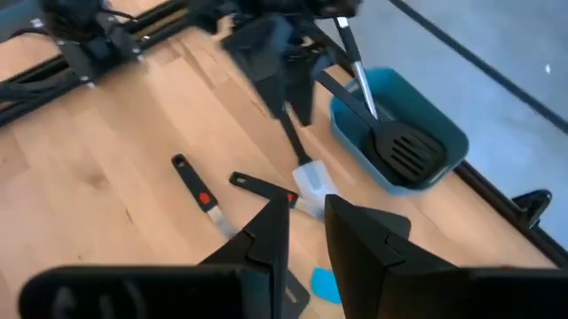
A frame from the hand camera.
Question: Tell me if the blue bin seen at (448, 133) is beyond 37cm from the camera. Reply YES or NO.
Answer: YES

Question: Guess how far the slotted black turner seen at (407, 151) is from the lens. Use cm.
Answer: approximately 48.1cm

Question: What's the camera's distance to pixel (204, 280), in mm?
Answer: approximately 34mm

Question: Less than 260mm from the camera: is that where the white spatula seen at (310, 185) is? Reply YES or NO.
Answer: NO

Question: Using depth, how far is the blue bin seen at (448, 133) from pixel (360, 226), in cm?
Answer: approximately 45.7cm

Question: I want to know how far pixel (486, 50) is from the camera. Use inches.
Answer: approximately 67.0in

